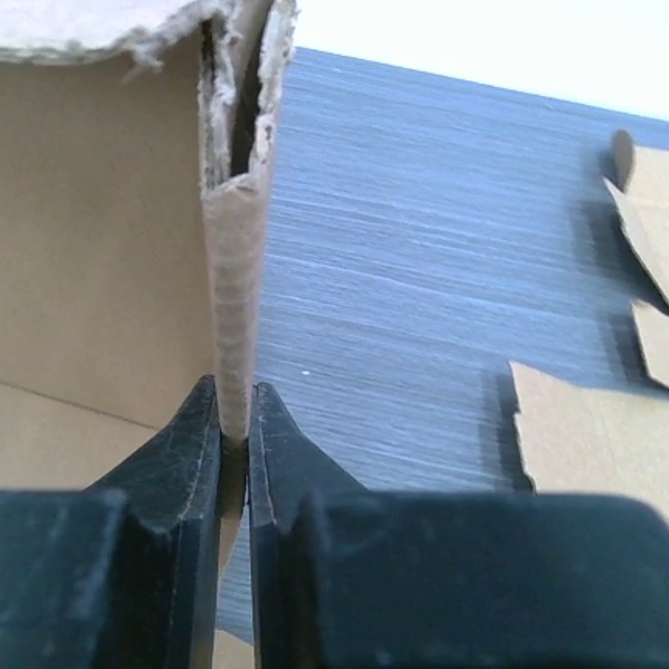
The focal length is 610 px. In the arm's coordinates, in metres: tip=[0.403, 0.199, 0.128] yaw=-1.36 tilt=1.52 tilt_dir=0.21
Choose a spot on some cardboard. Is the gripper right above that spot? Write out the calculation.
Cardboard: at (665, 452)
Going straight down, the gripper lands at: (218, 534)
Error right in the picture ≈ 0.200 m
Error up in the picture ≈ 0.042 m
Picture right, in the arm's axes = (cos(yaw), sin(yaw)) = (cos(-1.36), sin(-1.36)) = (0.209, -0.978)
Picture up, in the arm's axes = (-sin(yaw), cos(yaw)) = (0.978, 0.209)
Move = error right × picture right + error up × picture up = 0.200 × (0.209, -0.978) + 0.042 × (0.978, 0.209) = (0.083, -0.187) m
New position = tip + move = (0.403, 0.199) + (0.083, -0.187) = (0.486, 0.012) m
Length of the move = √(0.083² + (-0.187)²) = 0.205 m
Lined up (within 0.02 m)? 0.205 ≥ 0.02, so no
